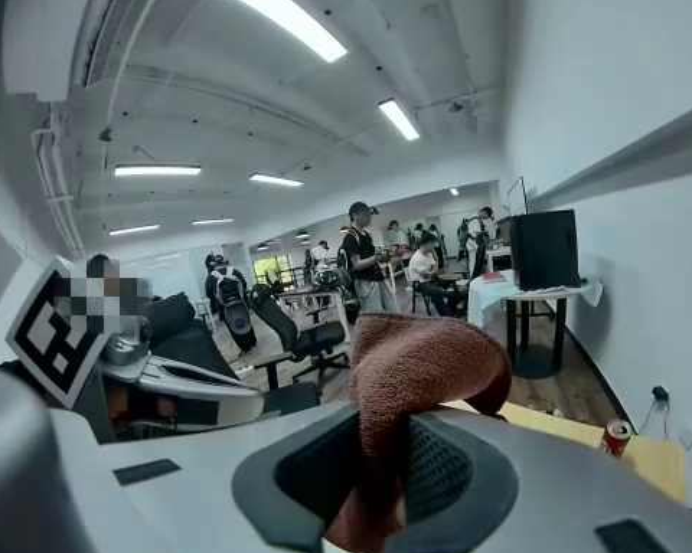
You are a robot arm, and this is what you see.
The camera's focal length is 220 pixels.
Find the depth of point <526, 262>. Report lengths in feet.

around 4 ft

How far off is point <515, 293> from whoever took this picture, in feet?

around 4 ft

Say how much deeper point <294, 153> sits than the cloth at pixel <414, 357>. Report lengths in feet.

around 15 ft

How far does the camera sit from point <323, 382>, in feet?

around 7 ft

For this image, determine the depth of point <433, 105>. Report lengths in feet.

around 9 ft

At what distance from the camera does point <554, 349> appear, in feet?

around 4 ft

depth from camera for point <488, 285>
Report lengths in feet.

around 5 ft

